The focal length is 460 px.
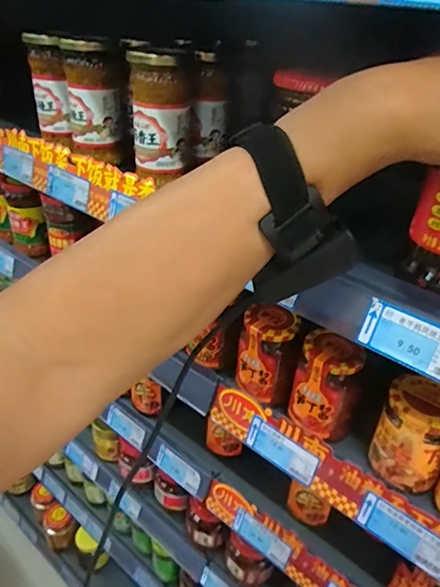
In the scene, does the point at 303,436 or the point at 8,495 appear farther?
the point at 8,495

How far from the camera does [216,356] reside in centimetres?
53.8

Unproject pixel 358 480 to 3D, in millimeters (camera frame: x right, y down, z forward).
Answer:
(133, 180, 439)

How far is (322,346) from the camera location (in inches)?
17.17

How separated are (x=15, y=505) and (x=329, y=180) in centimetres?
149.1

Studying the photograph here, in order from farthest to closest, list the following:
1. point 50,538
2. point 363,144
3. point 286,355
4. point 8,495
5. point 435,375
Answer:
1. point 8,495
2. point 50,538
3. point 286,355
4. point 435,375
5. point 363,144

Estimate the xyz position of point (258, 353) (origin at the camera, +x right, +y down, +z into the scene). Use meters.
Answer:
(0.039, 0.061, 0.468)

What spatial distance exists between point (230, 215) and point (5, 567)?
154.1 cm

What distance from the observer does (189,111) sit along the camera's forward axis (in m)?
0.457

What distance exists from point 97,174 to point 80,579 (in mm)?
1181

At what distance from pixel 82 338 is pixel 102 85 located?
14.62 inches

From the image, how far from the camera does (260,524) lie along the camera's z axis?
23.20 inches

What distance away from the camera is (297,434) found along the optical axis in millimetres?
475

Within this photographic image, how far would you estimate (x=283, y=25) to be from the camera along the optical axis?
0.653m

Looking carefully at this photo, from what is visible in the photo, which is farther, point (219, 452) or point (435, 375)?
point (219, 452)

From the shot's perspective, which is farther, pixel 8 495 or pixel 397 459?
pixel 8 495

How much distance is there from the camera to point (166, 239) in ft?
0.778

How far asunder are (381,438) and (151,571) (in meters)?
0.764

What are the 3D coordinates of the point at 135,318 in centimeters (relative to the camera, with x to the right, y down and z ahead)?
(-4.4, 1.3, 24.1)

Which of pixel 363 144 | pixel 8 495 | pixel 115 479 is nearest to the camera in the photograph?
pixel 363 144

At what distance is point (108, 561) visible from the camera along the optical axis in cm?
123.0

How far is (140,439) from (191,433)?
0.339ft

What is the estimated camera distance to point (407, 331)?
1.102 feet
